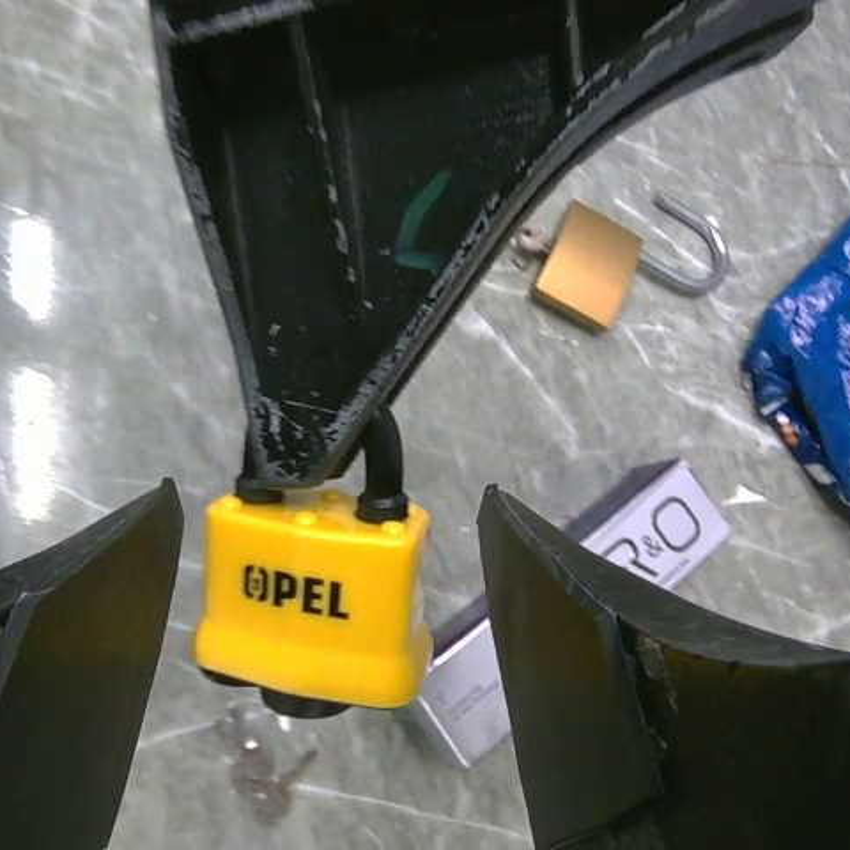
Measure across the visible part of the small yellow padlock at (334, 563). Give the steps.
Real size ≈ 4.4 cm
Edge pixels: (206, 566), (420, 562)
Size in the image = √((420 - 206)² + (566 - 562)²) = 214 px
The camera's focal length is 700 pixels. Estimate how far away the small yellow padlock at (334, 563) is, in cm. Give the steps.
Depth = focal length × real size / size in the image = 700 × 4.4 / 214 = 14.4 cm
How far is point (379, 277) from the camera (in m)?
0.119
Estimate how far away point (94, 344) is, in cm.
35.6
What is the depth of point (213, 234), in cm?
12.0
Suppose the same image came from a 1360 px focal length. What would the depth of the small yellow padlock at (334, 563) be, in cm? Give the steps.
Depth = focal length × real size / size in the image = 1360 × 4.4 / 214 = 28.0 cm
